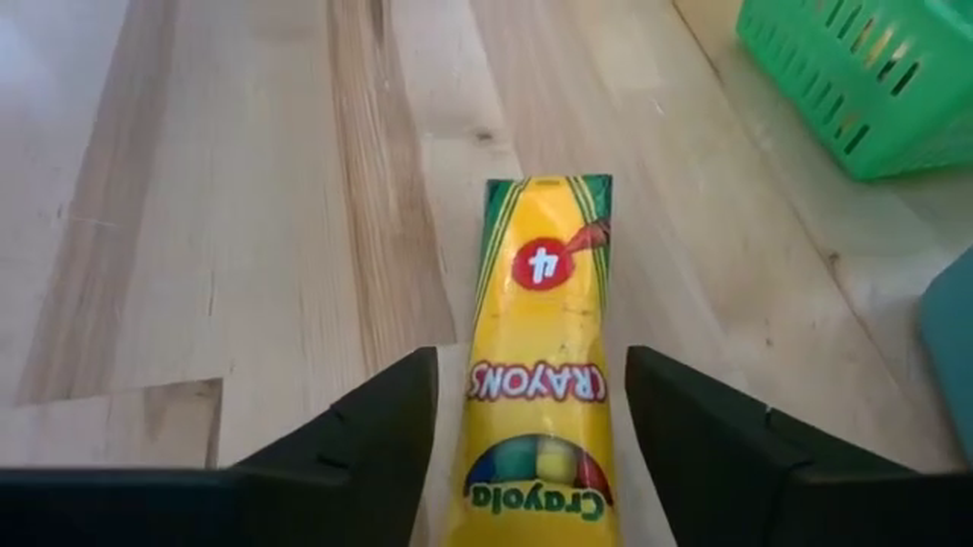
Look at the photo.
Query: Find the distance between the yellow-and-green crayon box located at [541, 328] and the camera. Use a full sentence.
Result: Measured from the camera, the yellow-and-green crayon box located at [541, 328] is 10.9 centimeters away.
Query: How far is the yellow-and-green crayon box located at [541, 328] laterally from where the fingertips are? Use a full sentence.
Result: Relative to the jaws, the side-to-side position of the yellow-and-green crayon box located at [541, 328] is 0.1 centimeters right.
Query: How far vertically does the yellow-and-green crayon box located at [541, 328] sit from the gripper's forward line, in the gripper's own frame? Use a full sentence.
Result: In the wrist camera image, the vertical offset of the yellow-and-green crayon box located at [541, 328] from the gripper's pointing line is 0.8 centimeters up.
